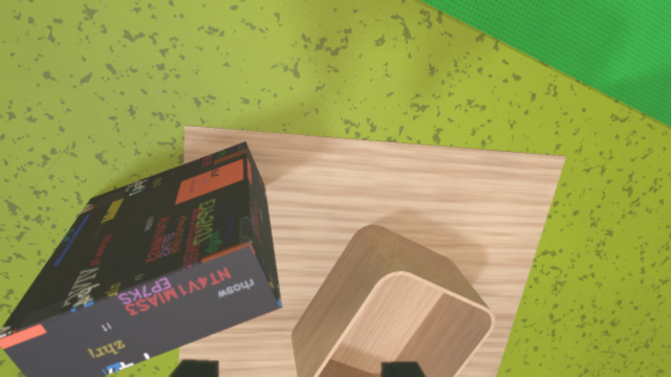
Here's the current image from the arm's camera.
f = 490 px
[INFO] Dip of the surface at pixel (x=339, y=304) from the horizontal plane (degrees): 90 deg
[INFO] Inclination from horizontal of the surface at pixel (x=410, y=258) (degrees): 90 deg
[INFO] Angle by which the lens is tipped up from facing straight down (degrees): 25 deg
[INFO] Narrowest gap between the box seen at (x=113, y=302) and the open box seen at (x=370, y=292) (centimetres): 7.1 cm
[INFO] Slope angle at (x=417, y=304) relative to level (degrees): 0 deg
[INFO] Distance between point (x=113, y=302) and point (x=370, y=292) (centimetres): 14.8 cm
